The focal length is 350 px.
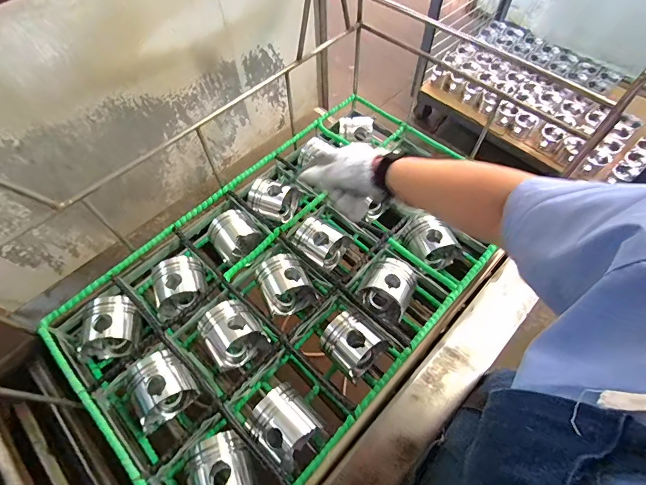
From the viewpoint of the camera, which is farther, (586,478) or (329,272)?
(329,272)

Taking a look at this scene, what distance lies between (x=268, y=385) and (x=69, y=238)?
944mm

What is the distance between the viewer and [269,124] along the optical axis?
4.963ft

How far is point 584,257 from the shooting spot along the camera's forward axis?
0.256 m

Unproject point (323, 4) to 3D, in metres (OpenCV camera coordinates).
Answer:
(0.001, -0.889, 1.322)

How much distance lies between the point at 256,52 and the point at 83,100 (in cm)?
59.4

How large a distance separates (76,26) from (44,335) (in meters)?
0.721

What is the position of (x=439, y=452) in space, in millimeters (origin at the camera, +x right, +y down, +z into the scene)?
(146, 261, 441)

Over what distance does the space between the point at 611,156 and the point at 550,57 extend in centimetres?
69.5

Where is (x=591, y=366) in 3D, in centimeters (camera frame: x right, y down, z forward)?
(16.2, 7.5, 21.4)

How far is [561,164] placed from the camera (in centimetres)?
152.2

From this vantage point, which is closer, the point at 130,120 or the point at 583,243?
the point at 583,243

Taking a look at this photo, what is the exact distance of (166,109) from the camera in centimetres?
113.0

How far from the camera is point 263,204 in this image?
73.4cm

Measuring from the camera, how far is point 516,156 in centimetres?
159.0

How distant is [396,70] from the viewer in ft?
6.309

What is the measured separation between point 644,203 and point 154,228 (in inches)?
30.09

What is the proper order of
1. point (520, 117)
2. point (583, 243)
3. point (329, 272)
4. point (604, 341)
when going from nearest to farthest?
point (604, 341) → point (583, 243) → point (329, 272) → point (520, 117)

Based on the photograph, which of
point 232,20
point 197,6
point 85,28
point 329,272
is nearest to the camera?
point 329,272

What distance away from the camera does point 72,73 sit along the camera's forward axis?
88.0cm

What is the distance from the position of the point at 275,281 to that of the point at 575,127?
5.205 ft

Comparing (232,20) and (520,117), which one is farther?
(520,117)

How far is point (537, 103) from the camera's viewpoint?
5.424 feet
